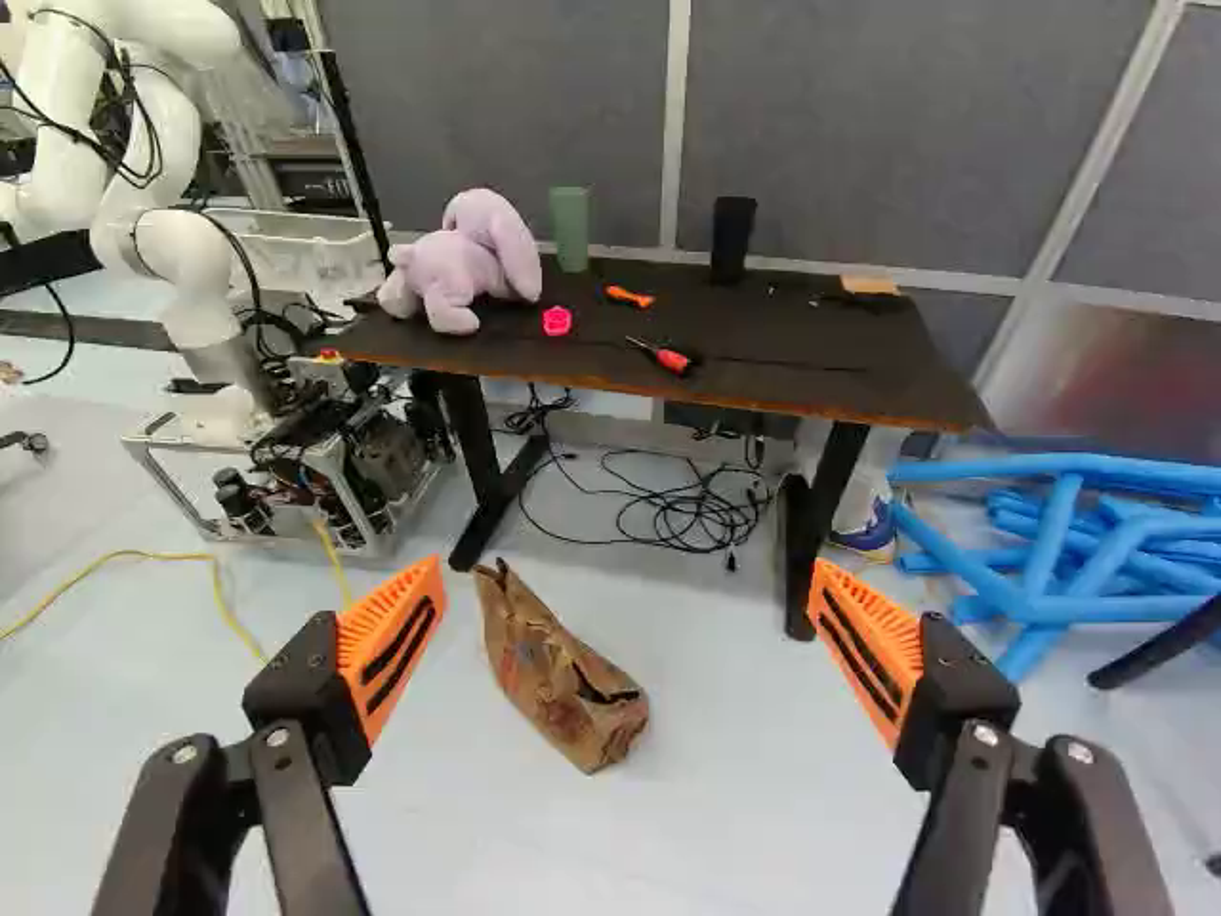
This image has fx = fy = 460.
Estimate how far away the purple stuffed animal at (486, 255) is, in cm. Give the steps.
True size: about 24.3 cm
Edges: (423, 310), (525, 223)
Size in pixels = sqrt((525 - 423)^2 + (310 - 223)^2) = 134 px
Distance from the camera = focal length * true size / size in pixels = 460 * 24.3 / 134 = 83.4 cm
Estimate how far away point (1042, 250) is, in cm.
99.7
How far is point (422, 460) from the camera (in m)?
1.351
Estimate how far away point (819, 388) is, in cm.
69.3
